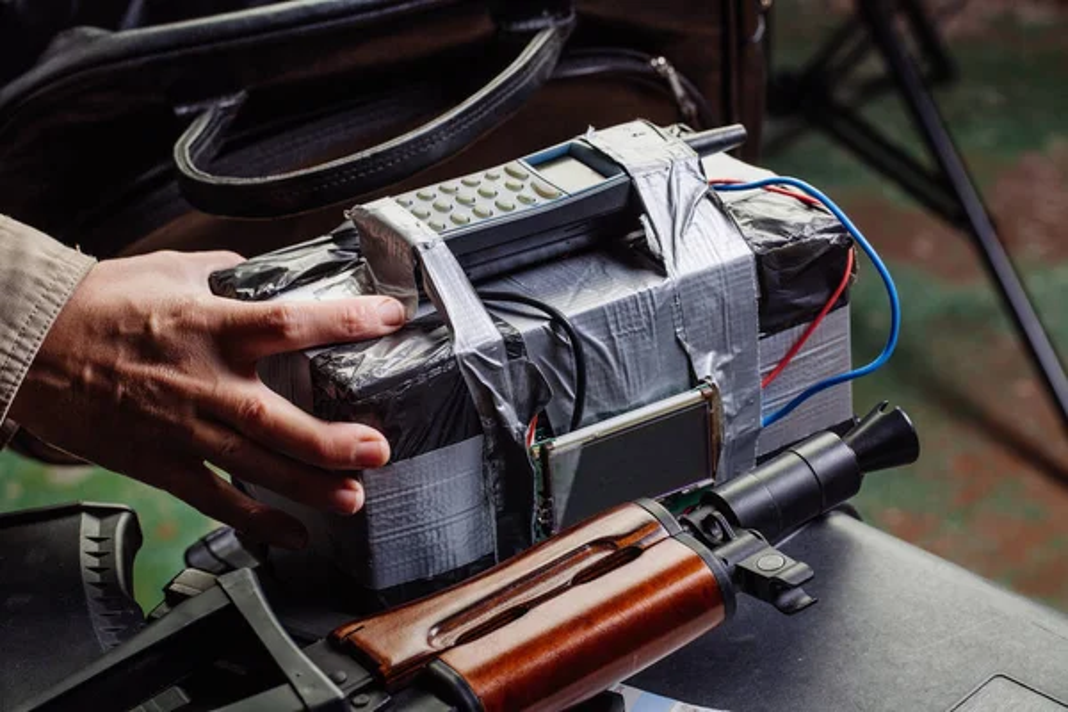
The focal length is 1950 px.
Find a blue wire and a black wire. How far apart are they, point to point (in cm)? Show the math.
Blue wire: at (878, 267), depth ≈ 91.8 cm
Black wire: at (570, 339), depth ≈ 84.8 cm
Difference across the image ≈ 15.0 cm
Depth difference = 91.8 − 84.8 = 7.0 cm
Total distance = √(difference across the image² + depth difference²) = √(15.0² + 7.0²) = 16.6 cm
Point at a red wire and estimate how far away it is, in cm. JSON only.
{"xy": [812, 324], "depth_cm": 92.6}
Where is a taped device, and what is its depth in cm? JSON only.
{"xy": [517, 367], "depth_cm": 84.0}
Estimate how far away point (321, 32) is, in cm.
106.0
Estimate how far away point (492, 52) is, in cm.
112.8
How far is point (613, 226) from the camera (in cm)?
90.6
